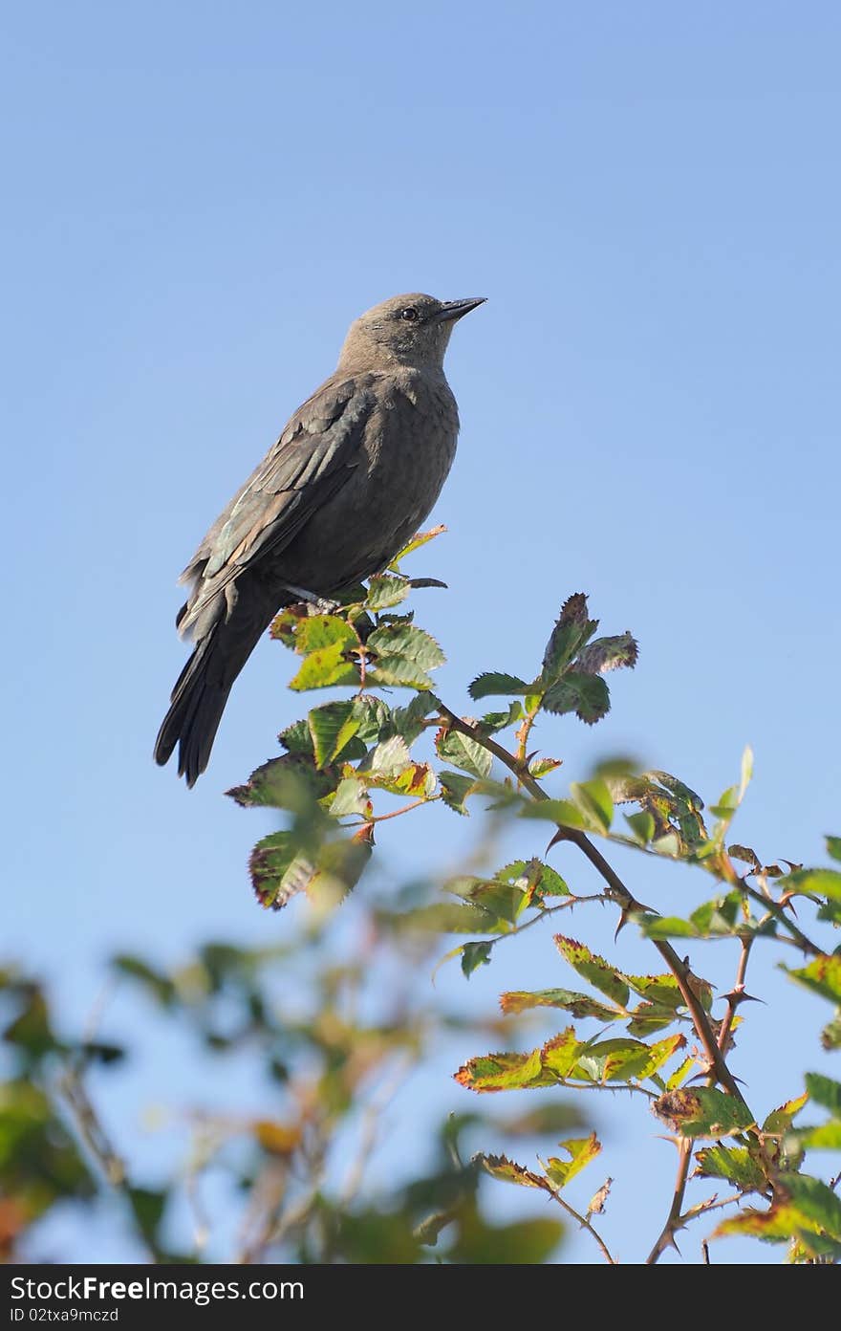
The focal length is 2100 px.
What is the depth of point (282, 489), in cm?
74.8
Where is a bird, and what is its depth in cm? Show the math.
Location: (318, 505)
Opposite edges: (155, 756), (470, 297)
Span in the image = √((470 - 155)² + (756 - 297)²) = 557 px
Actual span ≈ 20.0 cm
Depth = focal length · actual span / span in the image = 2100 · 20.0 / 557 = 75.4 cm
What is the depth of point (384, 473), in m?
0.748
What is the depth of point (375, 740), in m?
0.496
